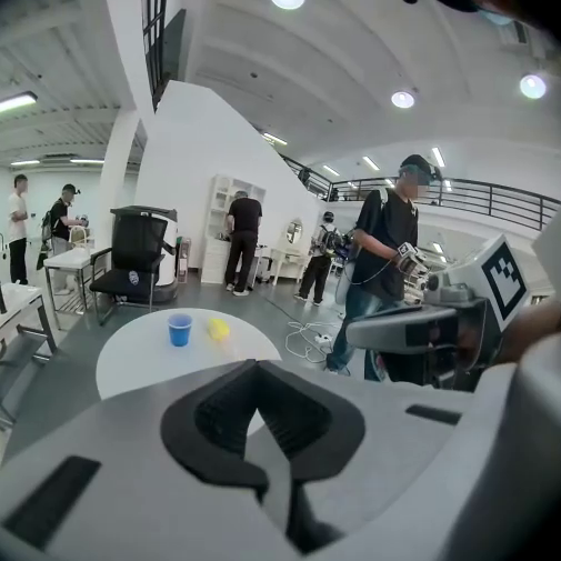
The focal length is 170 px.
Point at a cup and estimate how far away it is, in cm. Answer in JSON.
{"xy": [179, 330], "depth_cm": 41.7}
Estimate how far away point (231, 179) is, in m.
2.662
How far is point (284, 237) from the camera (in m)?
3.859
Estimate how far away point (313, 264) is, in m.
2.995
